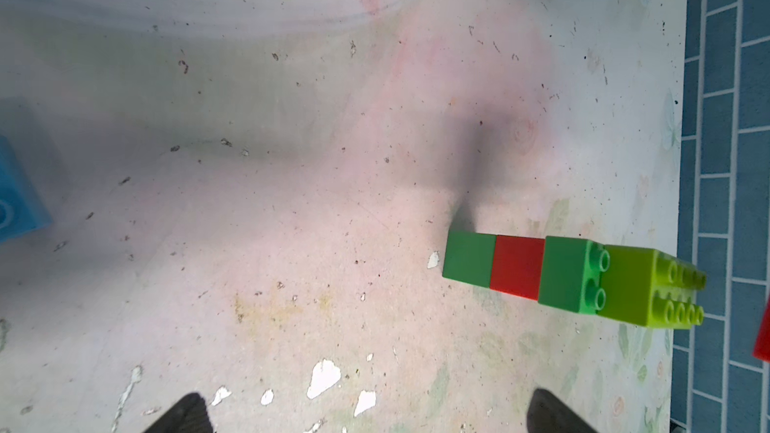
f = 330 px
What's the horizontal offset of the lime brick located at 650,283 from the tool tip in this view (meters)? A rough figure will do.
right by 0.12 m

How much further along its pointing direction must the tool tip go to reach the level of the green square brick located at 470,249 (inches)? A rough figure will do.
about 5 in

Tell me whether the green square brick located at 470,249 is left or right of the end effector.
right

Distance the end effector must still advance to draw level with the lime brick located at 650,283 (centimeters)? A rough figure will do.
about 5 cm

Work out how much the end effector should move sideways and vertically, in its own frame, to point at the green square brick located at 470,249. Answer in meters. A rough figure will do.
right by 0.07 m, then down by 0.03 m

